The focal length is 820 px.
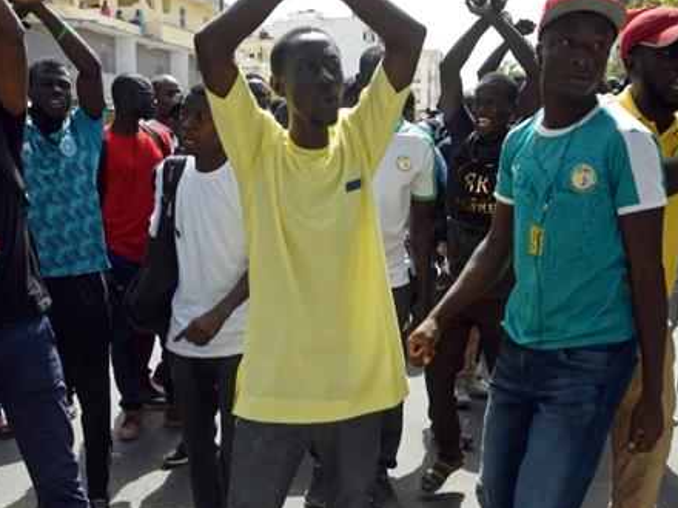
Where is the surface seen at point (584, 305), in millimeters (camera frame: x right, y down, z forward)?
(706, 148, 2371)

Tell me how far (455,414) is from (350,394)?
1945 millimetres

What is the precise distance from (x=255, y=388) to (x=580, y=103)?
4.13 ft

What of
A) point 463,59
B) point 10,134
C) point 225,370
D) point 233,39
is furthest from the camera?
point 463,59

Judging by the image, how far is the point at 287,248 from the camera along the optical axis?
2.38 m

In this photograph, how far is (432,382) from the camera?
4.15 meters

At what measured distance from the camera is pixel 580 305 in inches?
93.4

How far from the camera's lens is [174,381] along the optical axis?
11.1 feet

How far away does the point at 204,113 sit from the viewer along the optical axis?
11.2 ft

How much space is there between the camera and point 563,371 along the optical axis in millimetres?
2383

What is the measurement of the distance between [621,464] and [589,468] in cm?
48

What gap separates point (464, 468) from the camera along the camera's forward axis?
4531 millimetres

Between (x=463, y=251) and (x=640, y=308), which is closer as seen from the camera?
(x=640, y=308)

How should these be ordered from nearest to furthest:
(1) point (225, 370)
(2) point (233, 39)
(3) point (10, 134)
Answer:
1. (2) point (233, 39)
2. (3) point (10, 134)
3. (1) point (225, 370)

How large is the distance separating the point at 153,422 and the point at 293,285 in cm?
337

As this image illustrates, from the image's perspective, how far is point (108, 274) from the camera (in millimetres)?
3935

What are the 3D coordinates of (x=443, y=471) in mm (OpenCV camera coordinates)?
(523, 1097, 4173)

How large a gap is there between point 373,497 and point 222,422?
39.8 inches

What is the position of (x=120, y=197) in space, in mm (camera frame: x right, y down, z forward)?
(-1323, -342, 4976)

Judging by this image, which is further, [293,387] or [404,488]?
[404,488]

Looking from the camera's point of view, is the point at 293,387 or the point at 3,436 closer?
the point at 293,387

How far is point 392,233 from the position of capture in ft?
13.3

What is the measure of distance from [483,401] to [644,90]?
10.9ft
